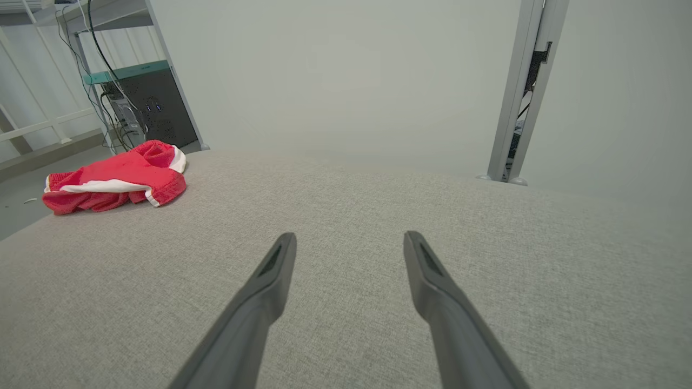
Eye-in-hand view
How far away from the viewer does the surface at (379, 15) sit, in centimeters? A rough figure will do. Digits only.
53
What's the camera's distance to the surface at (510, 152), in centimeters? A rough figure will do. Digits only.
58
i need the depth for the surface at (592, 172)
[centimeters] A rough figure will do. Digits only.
51
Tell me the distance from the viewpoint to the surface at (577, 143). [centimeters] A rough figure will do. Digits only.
50
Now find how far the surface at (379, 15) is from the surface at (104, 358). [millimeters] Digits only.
659
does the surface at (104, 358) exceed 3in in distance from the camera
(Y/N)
Y
